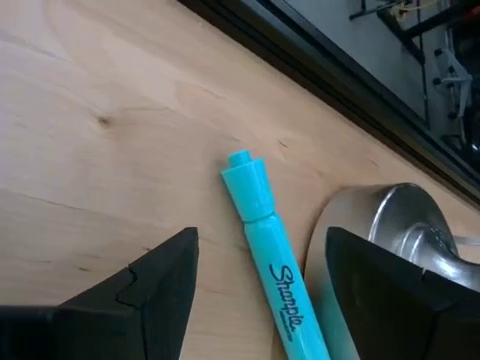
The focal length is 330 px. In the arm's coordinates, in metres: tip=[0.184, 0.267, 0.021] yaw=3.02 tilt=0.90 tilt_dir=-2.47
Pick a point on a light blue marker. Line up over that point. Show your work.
Light blue marker: at (245, 174)
Spot straight below the gripper: (211, 242)
Offset right in the image ≈ 0.009 m
Offset up in the image ≈ 0.027 m
Image right, in the arm's axes = (cos(yaw), sin(yaw)) = (cos(3.02), sin(3.02)) = (-0.993, 0.121)
Image up, in the arm's axes = (-sin(yaw), cos(yaw)) = (-0.121, -0.993)
Move = offset right · image right + offset up · image up = 0.009 · (-0.993, 0.121) + 0.027 · (-0.121, -0.993) = (-0.012, -0.026) m
Goal = tip + move = (0.184, 0.267) + (-0.012, -0.026) = (0.172, 0.241) m
Distance to move = √((-0.012)² + (-0.026)²) = 0.029 m
Lined up before the move (within 0.02 m)? 0.029 ≥ 0.02, so no
